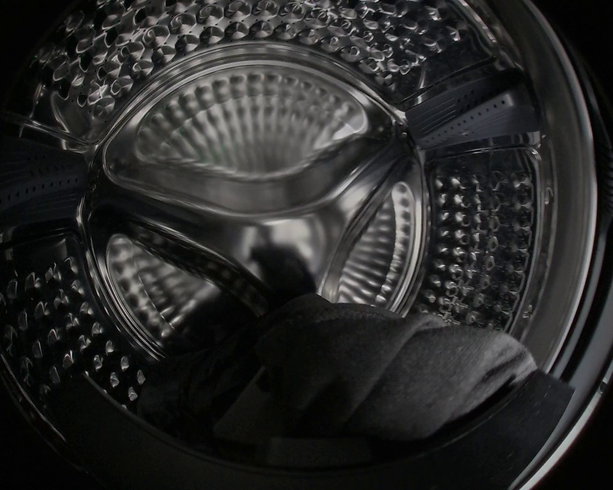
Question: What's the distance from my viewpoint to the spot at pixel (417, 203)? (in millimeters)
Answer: 254

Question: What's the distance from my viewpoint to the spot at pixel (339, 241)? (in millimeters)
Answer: 180

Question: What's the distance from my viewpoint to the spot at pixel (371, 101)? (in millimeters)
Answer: 188

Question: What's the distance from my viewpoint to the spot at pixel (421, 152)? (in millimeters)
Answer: 211

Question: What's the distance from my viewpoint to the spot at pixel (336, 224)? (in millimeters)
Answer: 176

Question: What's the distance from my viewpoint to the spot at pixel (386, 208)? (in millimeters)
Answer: 233

